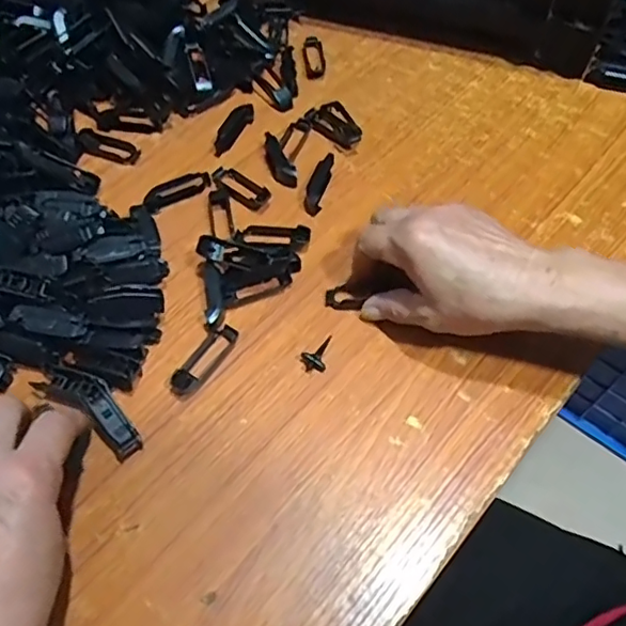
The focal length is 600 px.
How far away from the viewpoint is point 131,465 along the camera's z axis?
37.1 centimetres

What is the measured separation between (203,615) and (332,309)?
20.8 cm

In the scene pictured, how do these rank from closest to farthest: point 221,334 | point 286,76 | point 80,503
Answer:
point 80,503 < point 221,334 < point 286,76

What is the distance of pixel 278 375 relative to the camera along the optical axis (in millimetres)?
401

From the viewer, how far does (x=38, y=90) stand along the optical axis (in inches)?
20.84

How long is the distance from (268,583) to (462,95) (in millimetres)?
431

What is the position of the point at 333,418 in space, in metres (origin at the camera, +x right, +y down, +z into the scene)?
(0.013, 0.068, 0.385)

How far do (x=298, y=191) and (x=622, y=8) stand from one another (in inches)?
13.90

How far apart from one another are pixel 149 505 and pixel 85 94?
36.2 centimetres

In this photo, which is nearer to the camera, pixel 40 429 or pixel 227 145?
pixel 40 429

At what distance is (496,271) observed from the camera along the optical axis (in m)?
0.339

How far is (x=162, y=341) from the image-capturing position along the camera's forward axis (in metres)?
0.413

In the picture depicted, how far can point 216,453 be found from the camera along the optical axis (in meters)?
0.373

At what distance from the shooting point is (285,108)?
0.532 metres

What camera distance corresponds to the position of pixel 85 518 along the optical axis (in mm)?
355

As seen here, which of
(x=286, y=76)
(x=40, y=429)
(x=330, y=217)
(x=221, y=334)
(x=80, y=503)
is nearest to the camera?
(x=40, y=429)

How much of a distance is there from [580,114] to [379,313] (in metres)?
0.278

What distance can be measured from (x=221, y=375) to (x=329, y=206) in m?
0.164

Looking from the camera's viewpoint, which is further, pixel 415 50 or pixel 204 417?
pixel 415 50

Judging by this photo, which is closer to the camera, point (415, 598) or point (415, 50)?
point (415, 598)

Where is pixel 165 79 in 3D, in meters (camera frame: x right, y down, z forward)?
(-0.126, -0.199, 0.510)

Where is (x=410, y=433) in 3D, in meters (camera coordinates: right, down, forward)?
(0.061, 0.076, 0.377)

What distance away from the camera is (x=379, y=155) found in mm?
504
